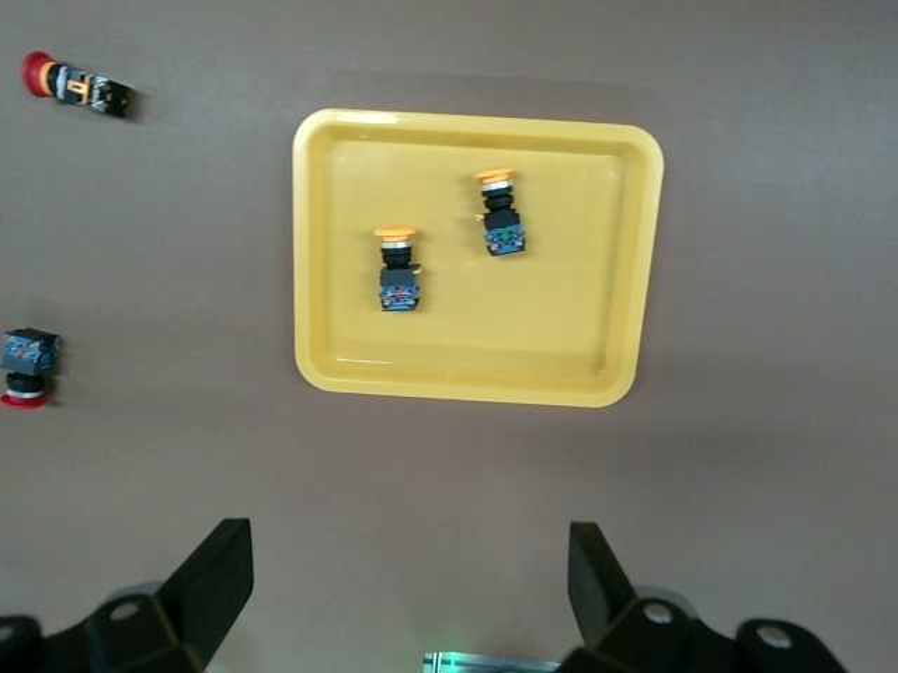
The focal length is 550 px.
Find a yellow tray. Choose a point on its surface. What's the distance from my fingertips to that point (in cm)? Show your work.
Where the fingertips would meet: at (416, 536), depth: about 16.4 cm
Yellow tray: at (575, 324), depth: about 55.1 cm
Ahead = object depth - fingertip depth = 55.1 - 16.4 = 38.7 cm
Right of the fingertips: about 13.6 cm
Down from the fingertips: about -7.4 cm
Total distance = sqrt(ahead^2 + right^2 + down^2) = sqrt(38.7^2 + 13.6^2 + (-7.4)^2) = 41.7 cm
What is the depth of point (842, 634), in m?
0.626
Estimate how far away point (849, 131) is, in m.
0.498
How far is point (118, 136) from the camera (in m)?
0.516
